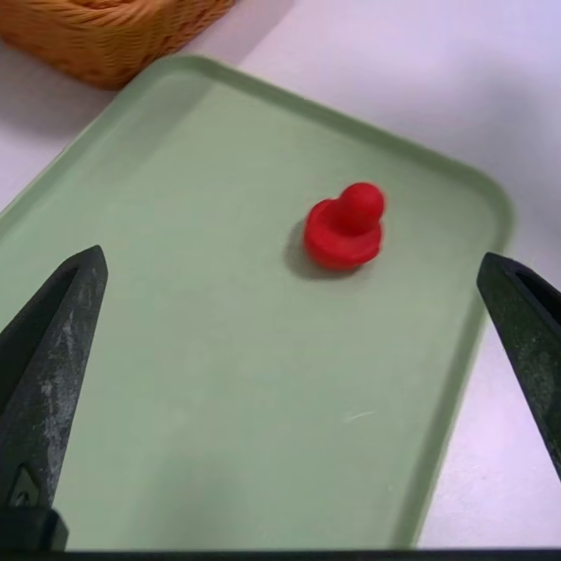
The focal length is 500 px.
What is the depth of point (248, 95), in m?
0.362
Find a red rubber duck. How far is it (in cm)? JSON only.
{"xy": [342, 236], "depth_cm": 27.9}
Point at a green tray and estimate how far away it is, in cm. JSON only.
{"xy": [276, 372], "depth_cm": 26.2}
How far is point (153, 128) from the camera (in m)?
0.340
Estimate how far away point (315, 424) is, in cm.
25.0
